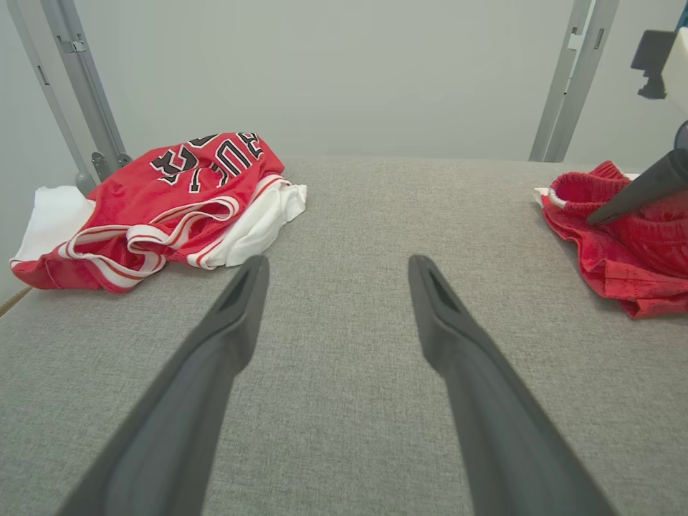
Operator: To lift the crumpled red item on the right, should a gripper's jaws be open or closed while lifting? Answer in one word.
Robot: Closed
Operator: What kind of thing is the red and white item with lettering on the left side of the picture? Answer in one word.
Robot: Clothing
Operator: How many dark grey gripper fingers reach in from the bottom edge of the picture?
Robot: There are two gripper fingers reaching in from the bottom edge.
Operator: Based on this photo, what's the distance between the spot at <665, 250> and pixel <430, 304>? In centimetres, please. Round it.
Robot: 26 cm
Operator: whether pixel <430, 304> is farther from the viewer than pixel <195, 279>
Robot: No
Operator: Camera distance of the spot at <665, 250>? In centimetres, please. Round it.
Robot: 25 cm
Operator: Depth estimate for pixel <226, 168>, please. In centimetres, please. Round it.
Robot: 37 cm
